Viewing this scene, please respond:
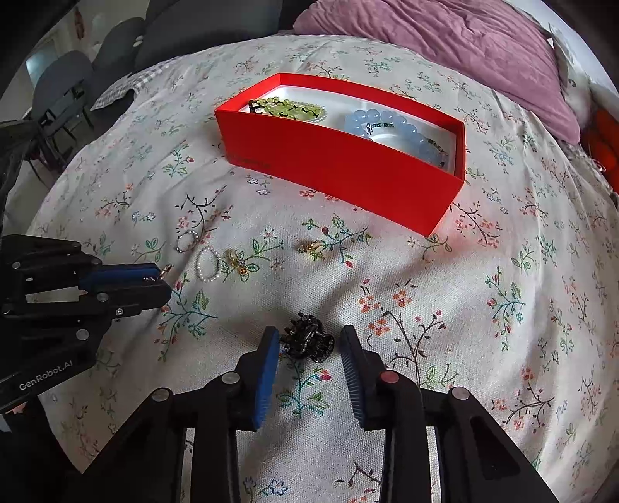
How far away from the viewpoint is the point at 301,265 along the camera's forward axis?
0.141 metres

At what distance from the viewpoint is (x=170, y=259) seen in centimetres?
14.7

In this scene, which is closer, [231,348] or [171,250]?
[231,348]

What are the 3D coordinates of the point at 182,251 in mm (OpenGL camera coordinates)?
(-89, 14, -149)

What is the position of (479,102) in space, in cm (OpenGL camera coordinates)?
(25.3, 25.3, -21.9)

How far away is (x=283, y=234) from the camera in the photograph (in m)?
0.150

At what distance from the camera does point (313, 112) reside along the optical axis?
0.159m

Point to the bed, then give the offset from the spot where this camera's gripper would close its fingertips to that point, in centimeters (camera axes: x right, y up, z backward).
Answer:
(503, 271), offset (14.0, 3.7, -0.4)

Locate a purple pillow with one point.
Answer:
(464, 43)

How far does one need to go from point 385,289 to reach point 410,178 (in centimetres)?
6.6

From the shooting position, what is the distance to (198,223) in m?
0.157

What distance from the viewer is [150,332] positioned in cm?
12.2

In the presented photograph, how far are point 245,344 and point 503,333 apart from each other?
0.164m

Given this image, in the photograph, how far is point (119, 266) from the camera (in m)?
0.113

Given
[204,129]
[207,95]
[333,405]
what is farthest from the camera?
[207,95]

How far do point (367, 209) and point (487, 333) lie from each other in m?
0.118

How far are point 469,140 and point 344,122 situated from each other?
170 millimetres

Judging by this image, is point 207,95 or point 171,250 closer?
point 171,250

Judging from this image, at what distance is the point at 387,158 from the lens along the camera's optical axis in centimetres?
11.9
